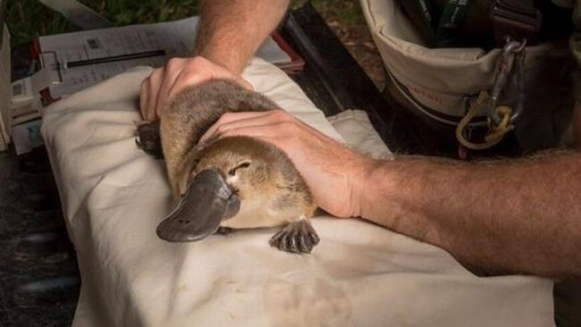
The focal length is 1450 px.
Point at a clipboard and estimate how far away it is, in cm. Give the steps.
Pixel: (130, 52)
Endpoints: (33, 57), (288, 44)
Span in the image = sqrt((288 - 33)^2 + (57 - 44)^2) = 255 px
True span: about 33.3 cm
Depth = focal length * true span / span in the image = 1450 * 33.3 / 255 = 189.4 cm
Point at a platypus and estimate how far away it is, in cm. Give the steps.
Pixel: (227, 172)
Endpoints: (166, 106), (302, 251)
Span in the image = sqrt((302 - 166)^2 + (251 - 106)^2) = 199 px
True span: about 18.3 cm
Depth = focal length * true span / span in the image = 1450 * 18.3 / 199 = 133.3 cm
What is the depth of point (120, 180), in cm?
141.7
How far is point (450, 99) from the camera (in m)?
1.661
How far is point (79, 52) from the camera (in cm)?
187.6
